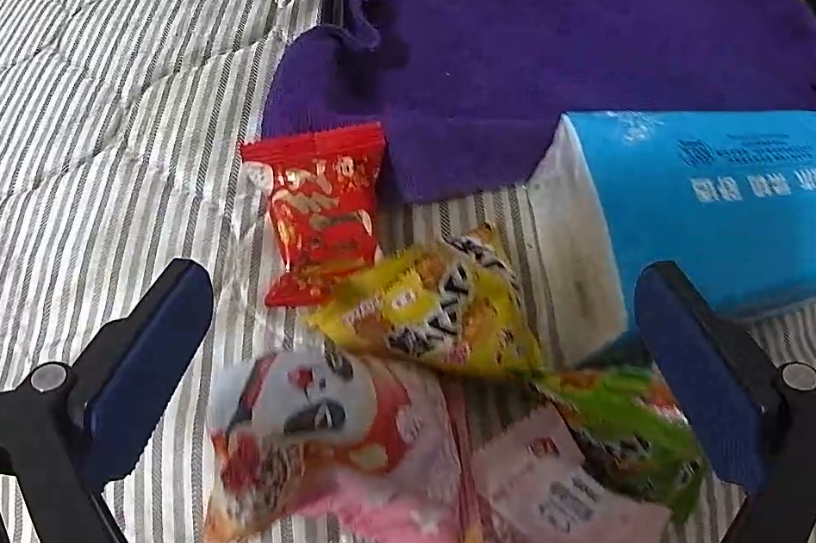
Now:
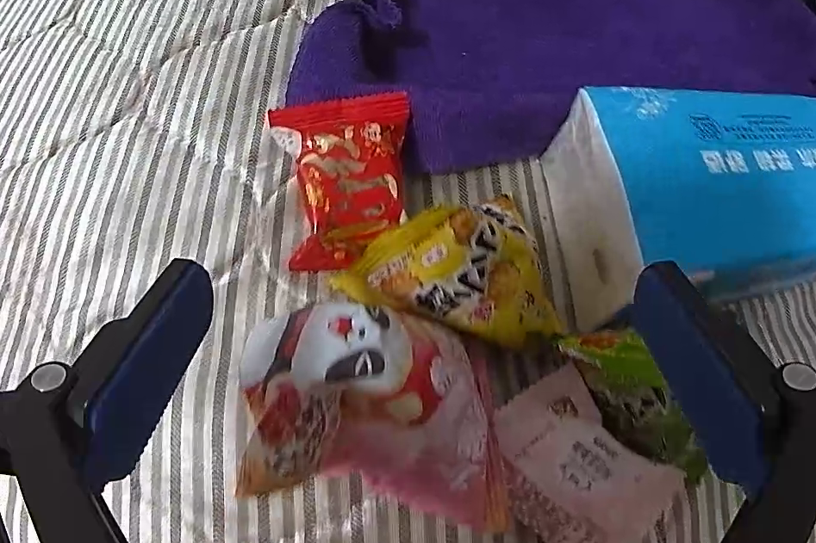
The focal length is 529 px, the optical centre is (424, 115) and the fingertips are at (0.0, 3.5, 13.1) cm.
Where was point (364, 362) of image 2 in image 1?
[324, 415]
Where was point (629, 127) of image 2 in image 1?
[614, 156]
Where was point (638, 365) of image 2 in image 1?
[615, 409]
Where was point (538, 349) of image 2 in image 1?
[519, 387]
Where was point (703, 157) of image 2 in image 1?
[693, 185]
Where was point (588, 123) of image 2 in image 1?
[572, 152]
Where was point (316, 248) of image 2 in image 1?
[291, 285]
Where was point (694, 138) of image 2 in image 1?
[684, 165]
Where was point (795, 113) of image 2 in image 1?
[794, 130]
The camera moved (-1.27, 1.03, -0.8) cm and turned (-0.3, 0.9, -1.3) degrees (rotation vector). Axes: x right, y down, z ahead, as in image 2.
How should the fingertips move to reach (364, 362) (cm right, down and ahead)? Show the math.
Match in image 1: (324, 415)
Lens distortion: too large to triangulate
Depth by eye ≈ 11.9 cm
Right of the camera ≈ -1.5 cm
Down from the camera ≈ 6.1 cm
Offset = (right, down, depth) - fingertips = (-1.5, 6.1, 11.9) - (0.0, 3.5, 13.1) = (-1.5, 2.6, -1.2) cm
Is that point where the fingertips would close? no
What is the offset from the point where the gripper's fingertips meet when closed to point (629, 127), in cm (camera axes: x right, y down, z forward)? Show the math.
Match in image 1: (614, 156)
Lens distortion: small
Corrected for the turn = (614, 156) rotated by (0.3, -0.9, 1.3) degrees = (604, 157)
Disparity in y = 157 - 127 = 30 px
Pixels from centre = 157 - 115 = 42 px
Depth = (focal length · move down - pixels from centre · move ahead) / disparity = (529 · 1.03 - 42 · (-0.8)) / 30 = (544.87 - (-33.6)) / 30 = 578.47 / 30 = 19.3 cm
Right of the camera ≈ 7.9 cm
Down from the camera ≈ 0.5 cm
Offset = (right, down, depth) - fingertips = (7.9, 0.5, 19.3) - (0.0, 3.5, 13.1) = (7.9, -3.0, 6.2) cm
Is that point where the fingertips would close? no
